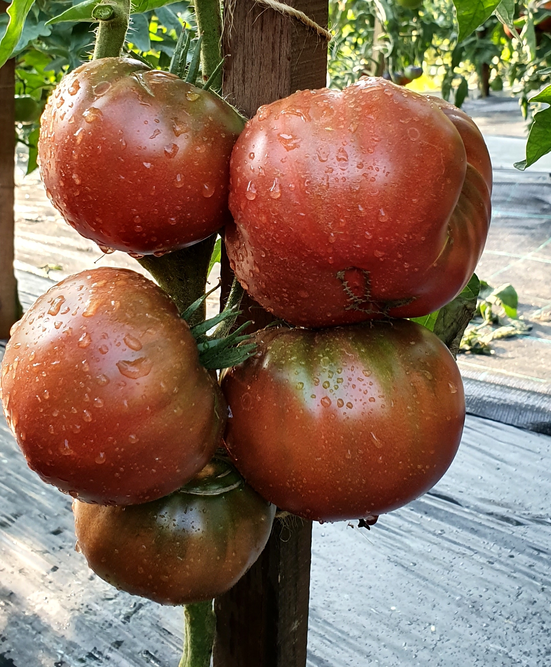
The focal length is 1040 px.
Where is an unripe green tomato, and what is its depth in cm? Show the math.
Pixel: (179, 538)
Endpoints: (87, 556), (273, 518)
Apparent size = √((273 - 87)² + (556 - 518)²) = 190 px
Real size ≈ 8.1 cm
Depth = focal length · real size / apparent size = 1040 · 8.1 / 190 = 44.3 cm
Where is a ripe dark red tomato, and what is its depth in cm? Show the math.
Pixel: (358, 204)
Endpoints: (225, 238), (490, 170)
Apparent size = √((490 - 225)² + (238 - 170)²) = 274 px
Real size ≈ 10.0 cm
Depth = focal length · real size / apparent size = 1040 · 10.0 / 274 = 38.0 cm
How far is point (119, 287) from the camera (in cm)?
39.9
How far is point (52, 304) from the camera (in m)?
0.40
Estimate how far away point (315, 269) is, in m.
0.39
